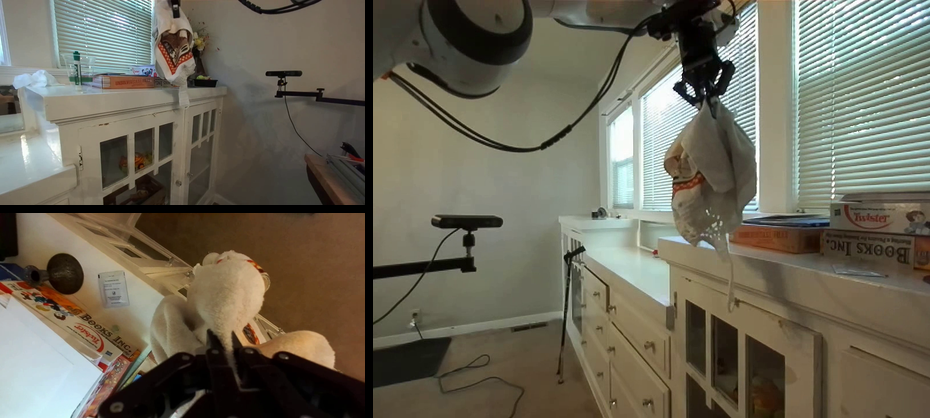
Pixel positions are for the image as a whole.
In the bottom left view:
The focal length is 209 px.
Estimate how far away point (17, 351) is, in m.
0.41
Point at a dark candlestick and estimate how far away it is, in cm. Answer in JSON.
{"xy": [65, 273], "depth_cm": 47.1}
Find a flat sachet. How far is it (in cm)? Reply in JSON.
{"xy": [114, 289], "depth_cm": 46.9}
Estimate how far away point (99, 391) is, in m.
0.46
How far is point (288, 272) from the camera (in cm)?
137.9
